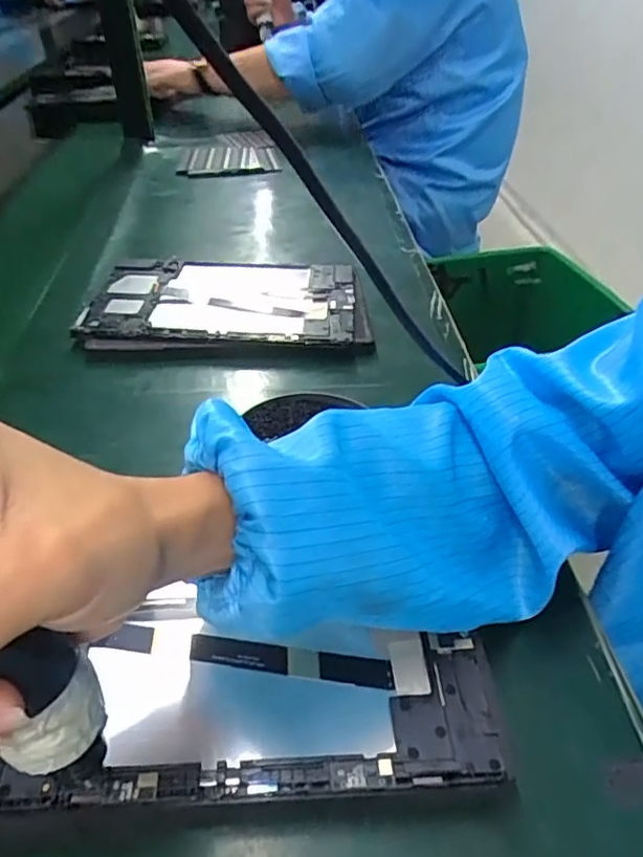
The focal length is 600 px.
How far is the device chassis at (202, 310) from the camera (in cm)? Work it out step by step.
Edge pixels: (79, 313), (367, 313)
Actual size ≈ 27.5 cm
Apparent size = 367 - 79 = 288 px
Distance = focal length × actual size / apparent size = 600 × 27.5 / 288 = 57.3 cm
